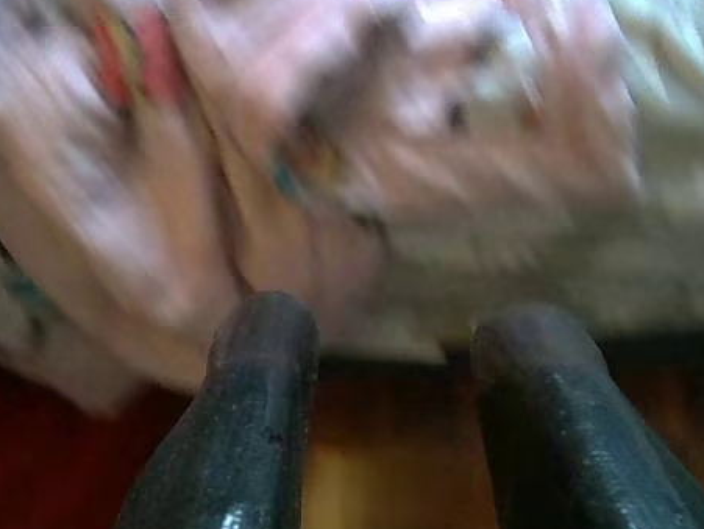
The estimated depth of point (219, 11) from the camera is 12.3 inches.
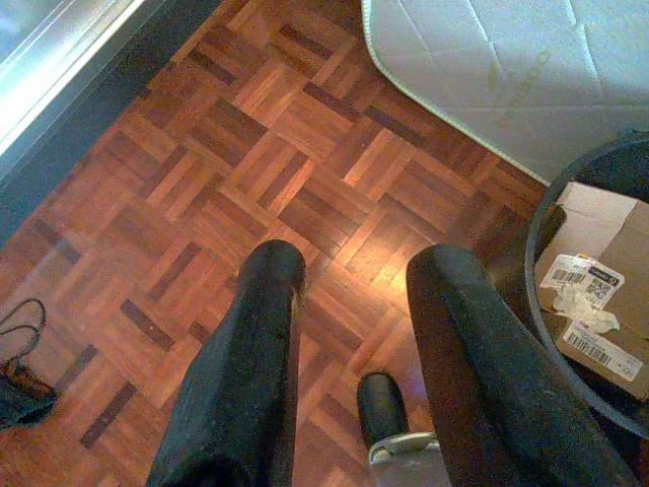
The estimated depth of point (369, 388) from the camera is 23.8 inches.
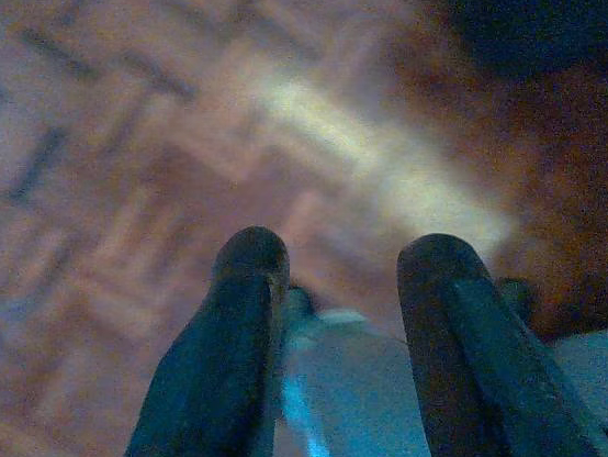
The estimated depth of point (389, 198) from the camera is 24.7 inches.
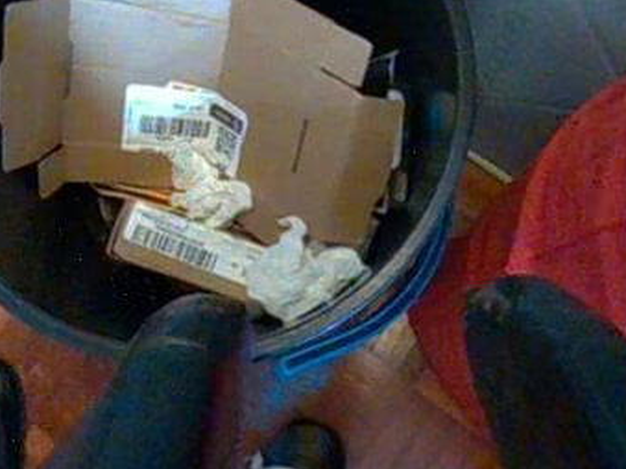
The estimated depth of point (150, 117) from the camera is 19.5 inches.
